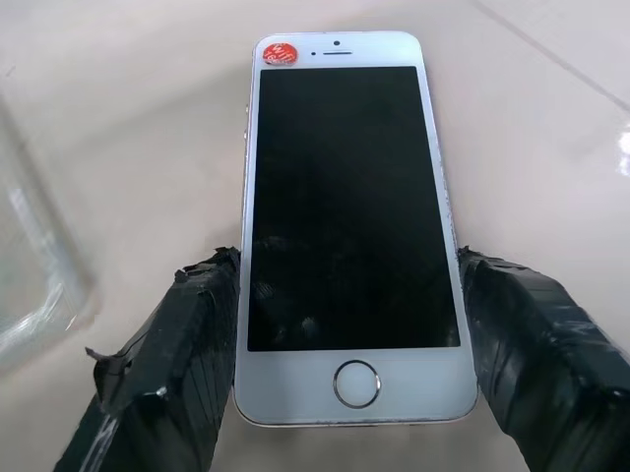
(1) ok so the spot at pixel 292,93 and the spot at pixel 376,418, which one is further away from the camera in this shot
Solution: The spot at pixel 292,93.
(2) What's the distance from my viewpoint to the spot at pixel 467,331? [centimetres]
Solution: 9.2 centimetres.
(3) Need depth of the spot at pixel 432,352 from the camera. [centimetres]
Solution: 9.1 centimetres.
